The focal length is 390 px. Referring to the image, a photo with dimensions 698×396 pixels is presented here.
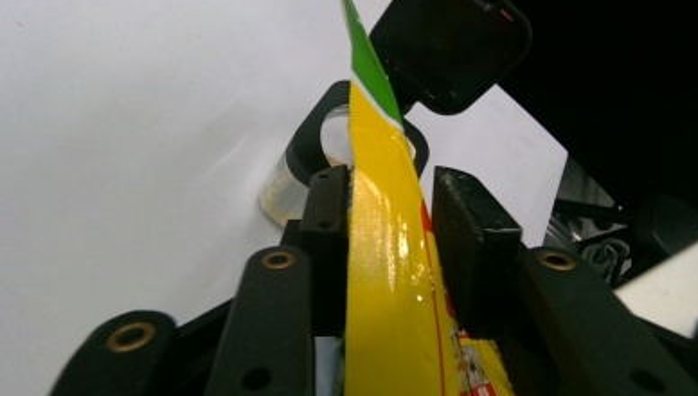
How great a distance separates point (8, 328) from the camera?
0.189m

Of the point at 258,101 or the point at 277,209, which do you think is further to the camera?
the point at 258,101

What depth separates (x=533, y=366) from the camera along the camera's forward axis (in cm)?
6.7

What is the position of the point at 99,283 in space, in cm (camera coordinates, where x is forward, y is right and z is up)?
(21.2, -13.6, -4.7)

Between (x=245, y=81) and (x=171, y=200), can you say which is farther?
(x=245, y=81)

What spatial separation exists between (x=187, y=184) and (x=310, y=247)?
0.198 metres

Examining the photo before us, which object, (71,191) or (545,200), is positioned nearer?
(71,191)

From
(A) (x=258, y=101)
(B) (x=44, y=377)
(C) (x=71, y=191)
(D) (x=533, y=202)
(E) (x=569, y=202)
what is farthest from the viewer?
(E) (x=569, y=202)

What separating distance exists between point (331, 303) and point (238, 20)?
302 mm

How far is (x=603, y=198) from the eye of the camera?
1.477 meters

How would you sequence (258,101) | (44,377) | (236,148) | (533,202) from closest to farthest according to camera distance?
(44,377) → (236,148) → (258,101) → (533,202)

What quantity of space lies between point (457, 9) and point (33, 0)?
0.269m

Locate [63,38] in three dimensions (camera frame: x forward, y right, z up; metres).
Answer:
(0.251, -0.186, 0.104)

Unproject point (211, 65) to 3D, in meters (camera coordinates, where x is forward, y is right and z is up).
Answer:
(0.292, -0.104, 0.100)

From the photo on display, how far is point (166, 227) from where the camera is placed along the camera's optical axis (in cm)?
23.7

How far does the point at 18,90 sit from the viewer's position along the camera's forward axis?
0.229 metres

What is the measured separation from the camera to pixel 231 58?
0.988 ft

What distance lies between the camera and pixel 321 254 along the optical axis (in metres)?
0.080

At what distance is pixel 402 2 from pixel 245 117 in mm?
141

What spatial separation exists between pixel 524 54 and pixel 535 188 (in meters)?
0.234

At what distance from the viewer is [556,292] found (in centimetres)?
6.4

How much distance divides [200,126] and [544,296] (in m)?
0.256

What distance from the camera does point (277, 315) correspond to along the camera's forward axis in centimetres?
6.0
